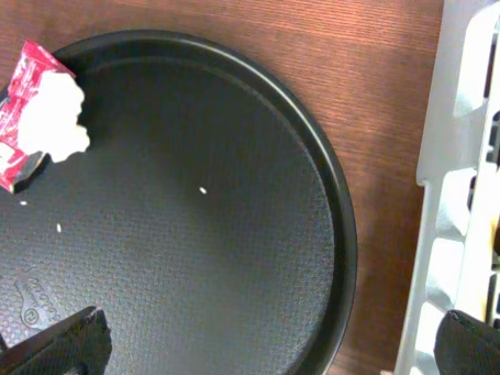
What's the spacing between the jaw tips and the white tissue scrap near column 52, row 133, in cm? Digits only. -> 27.9
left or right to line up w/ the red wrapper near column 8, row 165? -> left
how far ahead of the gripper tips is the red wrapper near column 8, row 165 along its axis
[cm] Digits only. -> 21.7
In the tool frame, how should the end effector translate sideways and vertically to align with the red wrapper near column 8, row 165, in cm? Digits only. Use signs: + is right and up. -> [-23.2, -3.1]
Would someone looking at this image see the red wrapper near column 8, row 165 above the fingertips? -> yes
